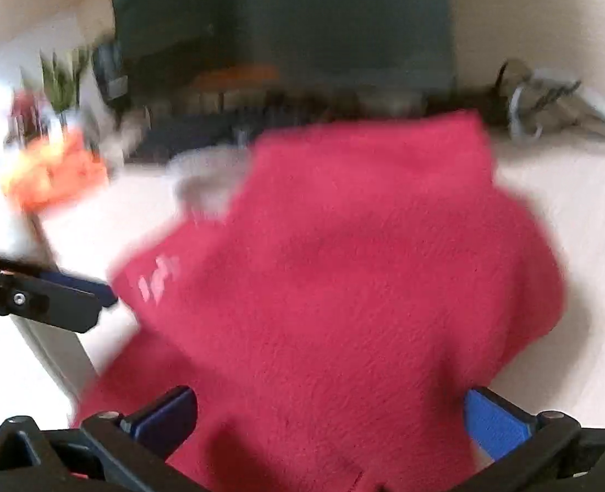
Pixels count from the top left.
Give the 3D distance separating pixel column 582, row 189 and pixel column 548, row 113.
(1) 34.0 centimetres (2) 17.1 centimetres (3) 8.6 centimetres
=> (2) 17.1 centimetres
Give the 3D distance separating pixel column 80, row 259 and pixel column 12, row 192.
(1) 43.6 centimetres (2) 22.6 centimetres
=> (1) 43.6 centimetres
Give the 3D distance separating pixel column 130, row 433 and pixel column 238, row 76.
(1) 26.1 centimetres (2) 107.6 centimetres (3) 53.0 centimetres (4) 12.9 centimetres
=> (3) 53.0 centimetres
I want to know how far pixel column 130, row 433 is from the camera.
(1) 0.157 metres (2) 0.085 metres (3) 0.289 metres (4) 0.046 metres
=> (2) 0.085 metres
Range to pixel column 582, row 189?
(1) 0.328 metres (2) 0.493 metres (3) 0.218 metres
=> (1) 0.328 metres
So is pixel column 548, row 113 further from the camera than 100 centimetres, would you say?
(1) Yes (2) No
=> (2) No
